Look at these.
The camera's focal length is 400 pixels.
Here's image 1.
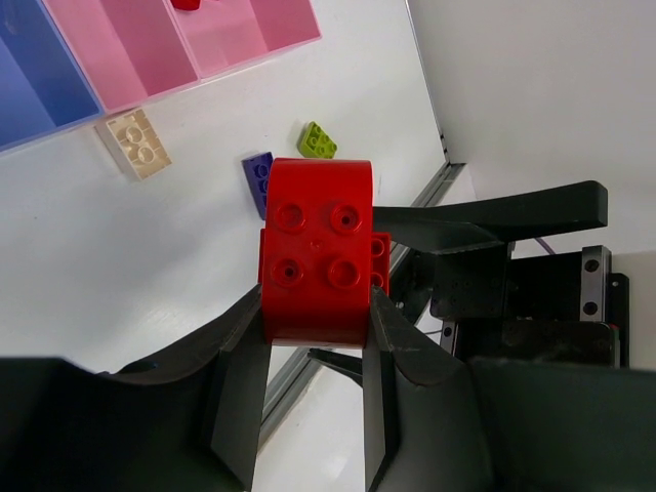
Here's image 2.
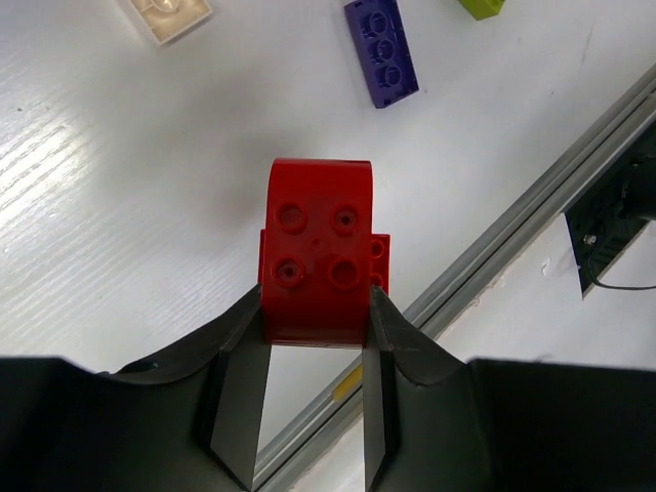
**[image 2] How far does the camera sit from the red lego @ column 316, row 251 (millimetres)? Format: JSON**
{"value_mm": 120}

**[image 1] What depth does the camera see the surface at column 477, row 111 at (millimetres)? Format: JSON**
{"value_mm": 739}

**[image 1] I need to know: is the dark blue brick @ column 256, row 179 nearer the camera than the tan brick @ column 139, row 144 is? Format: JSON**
{"value": false}

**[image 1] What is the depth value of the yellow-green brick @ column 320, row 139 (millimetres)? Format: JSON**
{"value_mm": 458}

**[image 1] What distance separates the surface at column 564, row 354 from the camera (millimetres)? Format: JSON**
{"value_mm": 177}

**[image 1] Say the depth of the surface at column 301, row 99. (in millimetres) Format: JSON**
{"value_mm": 458}

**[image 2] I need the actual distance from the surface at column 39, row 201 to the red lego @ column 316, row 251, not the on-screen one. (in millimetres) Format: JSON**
{"value_mm": 160}

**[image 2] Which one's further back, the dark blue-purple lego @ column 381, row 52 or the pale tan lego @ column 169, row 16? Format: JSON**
{"value": "dark blue-purple lego"}

